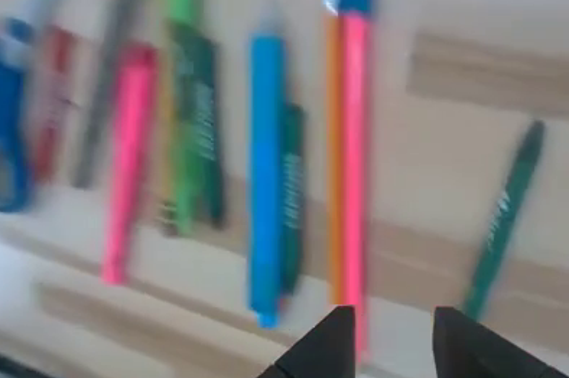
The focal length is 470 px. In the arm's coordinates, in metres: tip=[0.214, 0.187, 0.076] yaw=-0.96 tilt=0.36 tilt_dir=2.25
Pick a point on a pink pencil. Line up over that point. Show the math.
Pink pencil: pixel (139, 74)
Going straight down, the gripper lands at: (457, 208)
Gap right in the image ≈ -0.147 m
Gap up in the image ≈ 0.050 m
Image right, in the arm's axes = (cos(yaw), sin(yaw)) = (cos(-0.96), sin(-0.96)) = (0.574, -0.819)
Image up, in the arm's axes = (-sin(yaw), cos(yaw)) = (0.819, 0.574)
Move = gap right * image right + gap up * image up = -0.147 * (0.574, -0.819) + 0.050 * (0.819, 0.574) = (-0.043, 0.149) m
New position = tip + move = (0.214, 0.187) + (-0.043, 0.149) = (0.171, 0.336) m
Length of the move = sqrt((-0.043)^2 + 0.149^2) = 0.155 m
Lined up before the move (within 0.02 m)? 0.155 >= 0.02, so no
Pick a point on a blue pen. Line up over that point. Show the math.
Blue pen: pixel (267, 48)
Going straight down, the gripper lands at: (457, 208)
Gap right in the image ≈ -0.080 m
Gap up in the image ≈ 0.061 m
Image right, in the arm's axes = (cos(yaw), sin(yaw)) = (cos(-0.96), sin(-0.96)) = (0.574, -0.819)
Image up, in the arm's axes = (-sin(yaw), cos(yaw)) = (0.819, 0.574)
Move = gap right * image right + gap up * image up = -0.080 * (0.574, -0.819) + 0.061 * (0.819, 0.574) = (0.004, 0.101) m
New position = tip + move = (0.214, 0.187) + (0.004, 0.101) = (0.218, 0.288) m
Length of the move = sqrt(0.004^2 + 0.101^2) = 0.101 m
Lined up before the move (within 0.02 m)? 0.101 >= 0.02, so no
